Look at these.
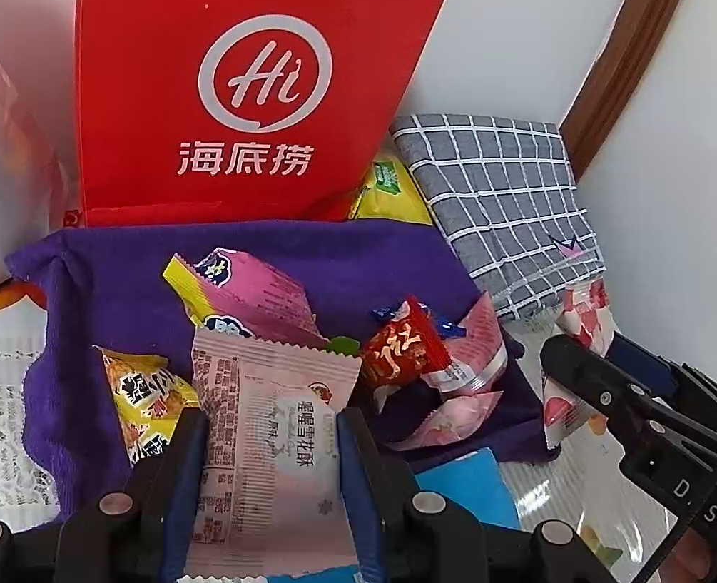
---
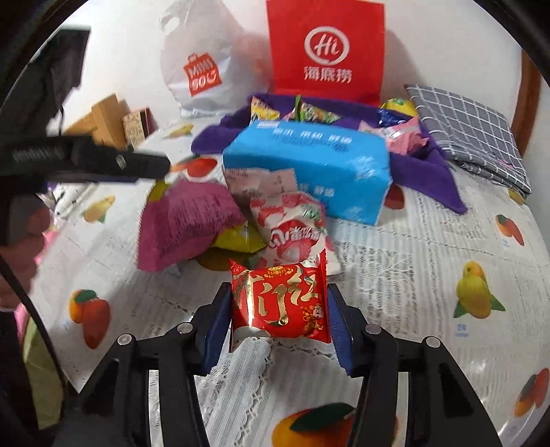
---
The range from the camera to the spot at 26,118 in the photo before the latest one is 209mm.
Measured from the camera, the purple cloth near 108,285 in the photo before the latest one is 266mm away.
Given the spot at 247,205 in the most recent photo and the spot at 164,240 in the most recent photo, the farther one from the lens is the spot at 247,205 in the most recent photo.
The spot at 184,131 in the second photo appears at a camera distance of 382mm.
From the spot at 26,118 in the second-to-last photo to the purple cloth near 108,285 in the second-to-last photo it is 133mm.
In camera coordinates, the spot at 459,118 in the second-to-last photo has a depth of 464mm.
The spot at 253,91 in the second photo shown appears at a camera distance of 387mm.
